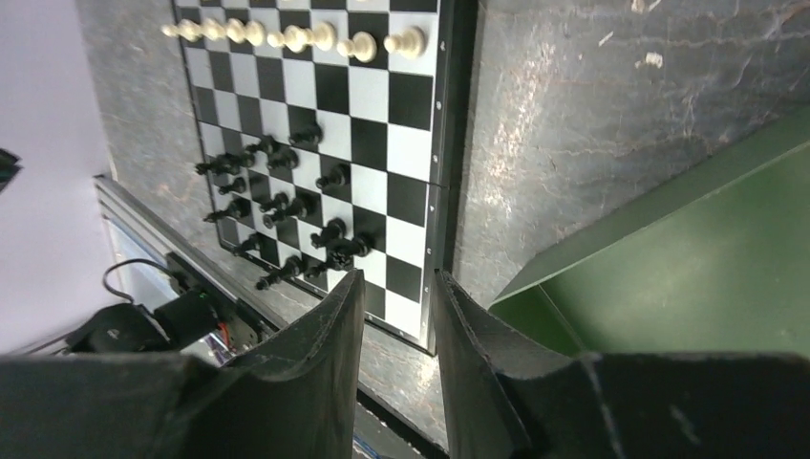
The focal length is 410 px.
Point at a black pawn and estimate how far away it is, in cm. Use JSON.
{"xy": [335, 179], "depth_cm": 29.8}
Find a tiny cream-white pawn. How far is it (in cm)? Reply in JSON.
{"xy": [358, 48], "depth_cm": 24.8}
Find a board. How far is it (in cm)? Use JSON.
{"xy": [386, 104], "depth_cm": 25.8}
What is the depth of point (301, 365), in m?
0.07
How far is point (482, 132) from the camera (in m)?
0.24
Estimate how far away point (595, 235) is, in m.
0.20
